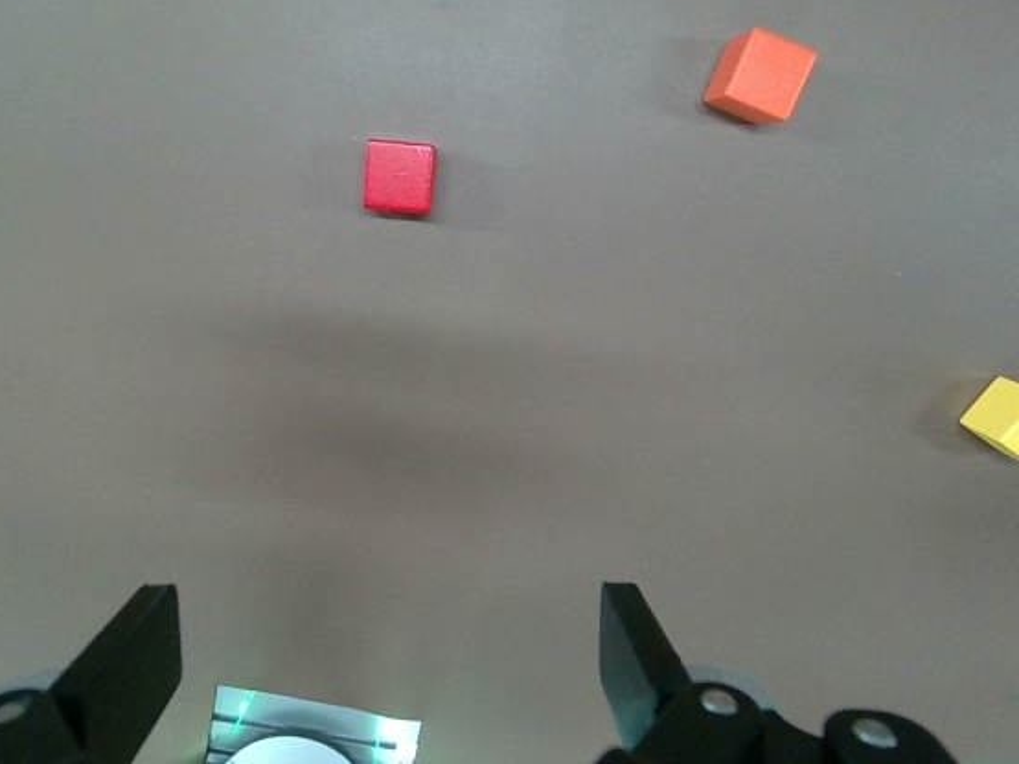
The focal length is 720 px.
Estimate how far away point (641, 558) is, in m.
0.629
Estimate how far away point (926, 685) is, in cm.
64.9
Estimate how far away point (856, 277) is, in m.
0.567
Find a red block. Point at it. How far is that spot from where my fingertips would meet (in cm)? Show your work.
Where the fingertips would meet: at (391, 599), depth ≈ 16.4 cm
Red block: at (398, 177), depth ≈ 51.5 cm
Forward = object depth − fingertip depth = 51.5 − 16.4 = 35.1 cm
Right of the fingertips ≈ -1.7 cm
Down from the fingertips ≈ -17.2 cm
Distance = √(forward² + right² + down²) = √(35.1² + (-1.7)² + (-17.2)²) = 39.1 cm
